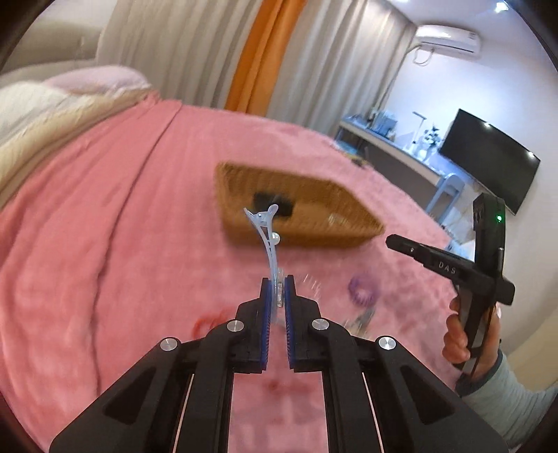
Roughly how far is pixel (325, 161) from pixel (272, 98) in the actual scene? 1.448 m
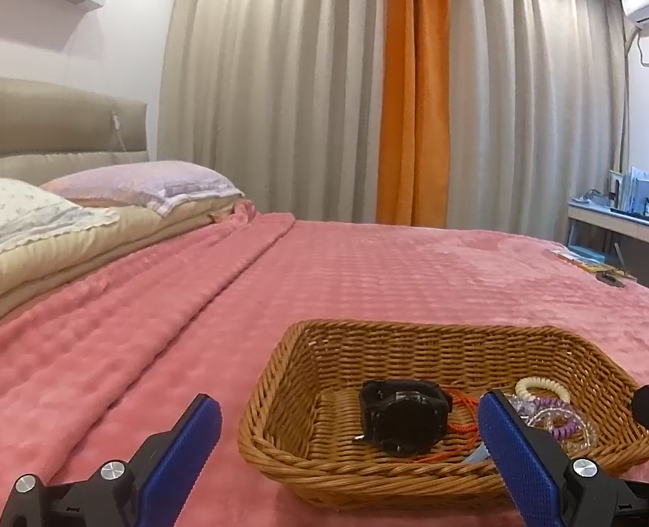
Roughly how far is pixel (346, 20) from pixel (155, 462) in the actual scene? 2.249 m
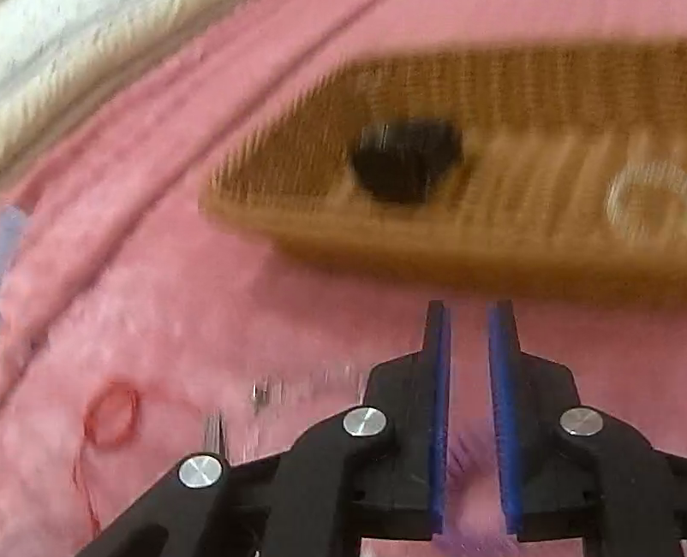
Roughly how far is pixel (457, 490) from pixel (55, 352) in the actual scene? 0.297 m
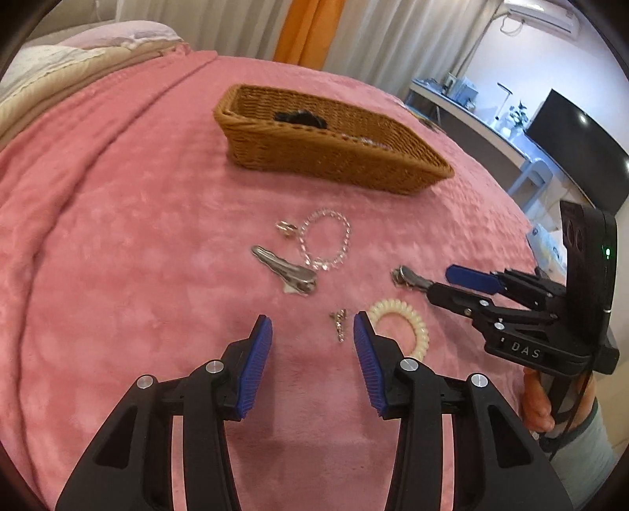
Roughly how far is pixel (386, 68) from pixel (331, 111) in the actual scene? 2.018 m
